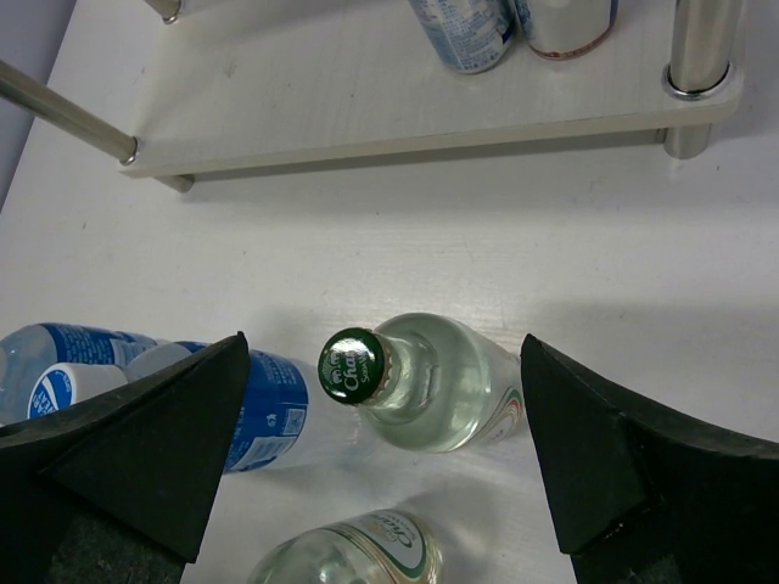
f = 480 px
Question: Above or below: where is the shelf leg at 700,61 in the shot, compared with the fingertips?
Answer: Above

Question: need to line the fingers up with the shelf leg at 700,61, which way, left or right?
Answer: Right

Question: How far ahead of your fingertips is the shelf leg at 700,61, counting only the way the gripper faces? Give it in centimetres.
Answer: 14 centimetres

